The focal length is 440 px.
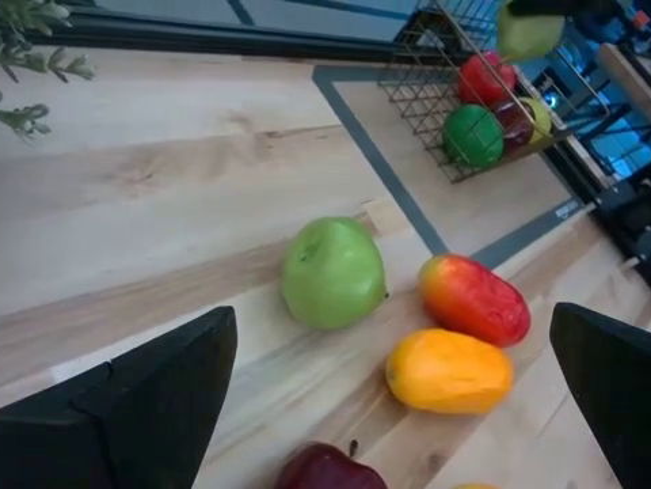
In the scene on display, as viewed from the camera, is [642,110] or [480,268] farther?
[642,110]

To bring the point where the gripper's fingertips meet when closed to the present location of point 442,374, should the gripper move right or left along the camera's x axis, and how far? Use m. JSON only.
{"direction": "right", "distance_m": 0.064}

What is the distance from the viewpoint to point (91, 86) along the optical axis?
334 mm

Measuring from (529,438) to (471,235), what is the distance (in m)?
0.21

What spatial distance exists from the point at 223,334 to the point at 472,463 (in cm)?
30.2

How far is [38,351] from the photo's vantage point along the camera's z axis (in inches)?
9.13

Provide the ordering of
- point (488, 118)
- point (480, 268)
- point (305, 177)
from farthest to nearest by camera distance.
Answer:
point (488, 118), point (305, 177), point (480, 268)

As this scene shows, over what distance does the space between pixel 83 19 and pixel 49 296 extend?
22.3 cm

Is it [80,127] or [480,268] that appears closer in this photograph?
[80,127]

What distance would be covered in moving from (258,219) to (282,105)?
0.15 metres

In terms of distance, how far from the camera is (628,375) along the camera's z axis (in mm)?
76

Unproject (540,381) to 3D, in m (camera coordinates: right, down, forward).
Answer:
(0.211, 0.134, 0.415)

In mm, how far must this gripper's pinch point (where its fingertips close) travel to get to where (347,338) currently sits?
228

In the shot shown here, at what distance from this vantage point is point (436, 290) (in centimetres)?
35.6

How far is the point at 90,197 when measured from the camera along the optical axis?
0.29 metres

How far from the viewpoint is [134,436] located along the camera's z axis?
6.9cm

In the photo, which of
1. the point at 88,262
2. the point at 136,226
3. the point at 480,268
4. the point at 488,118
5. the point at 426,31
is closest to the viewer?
the point at 88,262

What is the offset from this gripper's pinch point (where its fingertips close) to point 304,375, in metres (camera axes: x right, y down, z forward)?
(-0.031, 0.068, 0.188)

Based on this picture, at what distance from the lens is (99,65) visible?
0.35m

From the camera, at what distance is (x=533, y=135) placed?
1.872ft

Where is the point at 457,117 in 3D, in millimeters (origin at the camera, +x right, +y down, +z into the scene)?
(156, -149, 508)

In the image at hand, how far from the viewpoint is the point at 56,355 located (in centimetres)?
23.5

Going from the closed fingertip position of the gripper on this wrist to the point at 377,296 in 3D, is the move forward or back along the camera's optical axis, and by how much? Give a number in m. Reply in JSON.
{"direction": "forward", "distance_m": 0.185}

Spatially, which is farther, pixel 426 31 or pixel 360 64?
pixel 426 31

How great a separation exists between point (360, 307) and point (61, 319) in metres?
0.17

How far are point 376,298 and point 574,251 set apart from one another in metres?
0.44

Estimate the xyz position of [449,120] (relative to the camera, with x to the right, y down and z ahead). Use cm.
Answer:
(14.9, -14.9, 51.8)
